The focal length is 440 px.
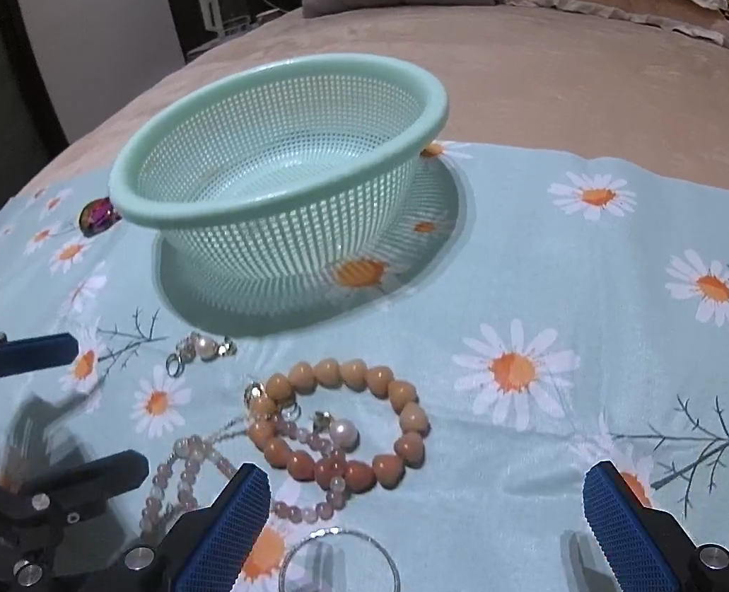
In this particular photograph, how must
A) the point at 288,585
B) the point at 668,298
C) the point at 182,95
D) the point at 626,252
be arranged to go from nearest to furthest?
the point at 288,585 < the point at 668,298 < the point at 626,252 < the point at 182,95

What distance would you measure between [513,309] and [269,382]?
0.120 m

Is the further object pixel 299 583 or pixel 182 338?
pixel 182 338

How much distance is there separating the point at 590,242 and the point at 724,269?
0.087 metres

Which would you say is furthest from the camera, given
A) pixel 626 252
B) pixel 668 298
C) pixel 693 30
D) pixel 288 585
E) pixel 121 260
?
pixel 693 30

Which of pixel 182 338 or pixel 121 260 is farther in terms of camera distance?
pixel 121 260

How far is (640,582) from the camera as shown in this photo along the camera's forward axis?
6.1 cm

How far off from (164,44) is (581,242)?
2.320 metres

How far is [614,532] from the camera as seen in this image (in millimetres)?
77

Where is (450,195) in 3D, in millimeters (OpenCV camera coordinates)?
(55, -66, 274)

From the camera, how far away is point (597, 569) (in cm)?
11.3

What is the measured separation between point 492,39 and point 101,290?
0.654m

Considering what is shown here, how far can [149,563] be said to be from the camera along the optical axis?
0.065 m

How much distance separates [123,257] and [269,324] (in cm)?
15.3

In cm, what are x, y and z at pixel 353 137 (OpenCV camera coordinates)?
(-1.1, -12.5, 32.8)

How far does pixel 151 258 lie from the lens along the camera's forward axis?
28.2 centimetres

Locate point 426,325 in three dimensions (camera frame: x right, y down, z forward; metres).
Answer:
(0.029, 0.014, 0.204)

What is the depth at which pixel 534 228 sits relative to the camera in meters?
0.236

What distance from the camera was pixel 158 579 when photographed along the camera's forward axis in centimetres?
6.2

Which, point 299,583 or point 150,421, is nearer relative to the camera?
point 299,583

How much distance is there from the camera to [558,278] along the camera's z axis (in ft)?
0.675

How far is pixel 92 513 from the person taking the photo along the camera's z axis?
11.7cm
